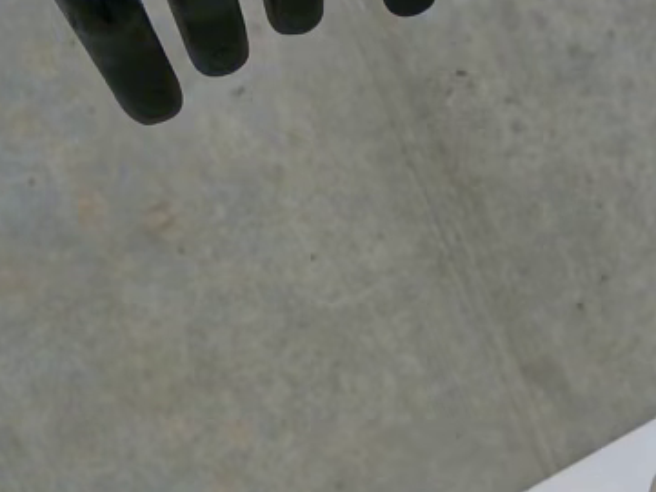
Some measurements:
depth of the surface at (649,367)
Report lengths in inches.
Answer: 29 inches.
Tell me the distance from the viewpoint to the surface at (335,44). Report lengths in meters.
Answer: 0.71 meters.
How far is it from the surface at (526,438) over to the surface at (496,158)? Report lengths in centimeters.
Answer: 30 centimeters.
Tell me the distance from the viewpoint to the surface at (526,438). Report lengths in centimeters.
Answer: 73 centimeters.
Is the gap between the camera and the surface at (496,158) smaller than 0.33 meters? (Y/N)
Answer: N.
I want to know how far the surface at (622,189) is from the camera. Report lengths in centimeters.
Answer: 74 centimeters.
